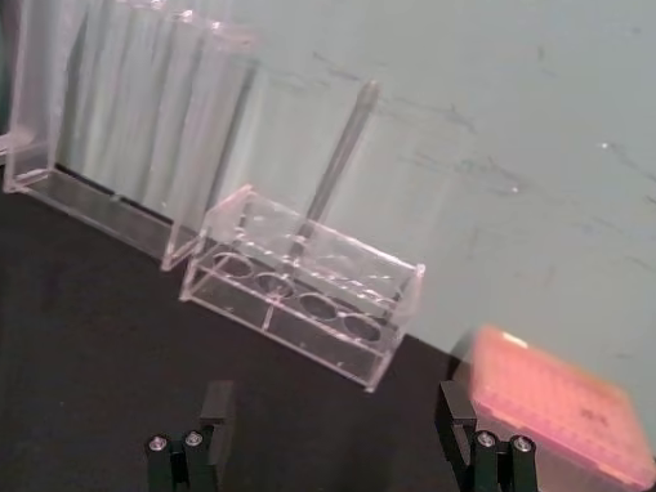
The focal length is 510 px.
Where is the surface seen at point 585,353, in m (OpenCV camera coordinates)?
(0.202, 0.084, 0.403)

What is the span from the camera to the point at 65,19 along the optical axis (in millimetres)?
356

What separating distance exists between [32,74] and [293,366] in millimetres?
288

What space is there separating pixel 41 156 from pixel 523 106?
380 mm

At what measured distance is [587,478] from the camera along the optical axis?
0.32m

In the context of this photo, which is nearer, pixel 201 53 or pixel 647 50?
pixel 647 50

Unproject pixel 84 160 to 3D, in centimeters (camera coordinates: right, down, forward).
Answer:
(-22.5, -7.9, 45.8)

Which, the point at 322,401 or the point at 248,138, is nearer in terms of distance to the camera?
the point at 322,401

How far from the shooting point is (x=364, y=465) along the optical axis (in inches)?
11.87

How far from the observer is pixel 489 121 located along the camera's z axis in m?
0.36

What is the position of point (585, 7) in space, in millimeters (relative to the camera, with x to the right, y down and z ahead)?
(161, -150, 317)

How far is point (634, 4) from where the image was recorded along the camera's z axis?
12.22 inches

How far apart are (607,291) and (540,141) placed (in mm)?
125

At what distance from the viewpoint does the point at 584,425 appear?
1.069 feet

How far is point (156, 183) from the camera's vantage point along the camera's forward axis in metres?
0.45

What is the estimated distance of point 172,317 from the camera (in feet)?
1.13

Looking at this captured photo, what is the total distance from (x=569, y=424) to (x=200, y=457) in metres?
0.27

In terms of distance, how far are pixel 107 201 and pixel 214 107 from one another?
0.406ft

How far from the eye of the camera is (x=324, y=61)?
37.1 cm

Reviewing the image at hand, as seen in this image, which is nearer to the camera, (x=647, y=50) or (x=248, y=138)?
(x=647, y=50)

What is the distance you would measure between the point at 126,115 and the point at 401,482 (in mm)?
355
